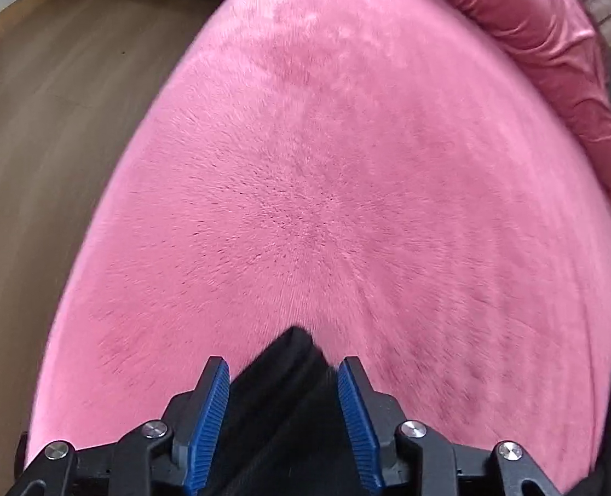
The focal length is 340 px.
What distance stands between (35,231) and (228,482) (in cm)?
59.5

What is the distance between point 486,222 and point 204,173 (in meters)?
0.20

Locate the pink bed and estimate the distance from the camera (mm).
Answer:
(345, 166), 185 mm

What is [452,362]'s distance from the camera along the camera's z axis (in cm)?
16.8

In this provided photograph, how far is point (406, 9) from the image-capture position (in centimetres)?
36.1

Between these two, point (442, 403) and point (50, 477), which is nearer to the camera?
point (50, 477)

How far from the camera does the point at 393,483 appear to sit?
2.44 inches

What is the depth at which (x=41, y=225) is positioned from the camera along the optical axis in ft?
1.55

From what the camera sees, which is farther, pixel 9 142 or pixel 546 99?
pixel 546 99

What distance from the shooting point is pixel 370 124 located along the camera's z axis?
8.27 inches

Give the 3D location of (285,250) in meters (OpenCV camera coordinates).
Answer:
(-0.009, 0.001, 0.152)

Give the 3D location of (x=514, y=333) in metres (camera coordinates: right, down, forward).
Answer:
(0.153, 0.058, 0.204)

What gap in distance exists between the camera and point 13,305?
406mm

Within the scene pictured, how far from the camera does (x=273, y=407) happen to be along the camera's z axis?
12.3 centimetres

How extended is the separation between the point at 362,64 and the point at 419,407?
24.3 centimetres

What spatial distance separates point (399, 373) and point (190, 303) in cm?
10.4

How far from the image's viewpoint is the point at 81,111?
573 millimetres

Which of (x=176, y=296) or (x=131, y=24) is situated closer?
(x=176, y=296)
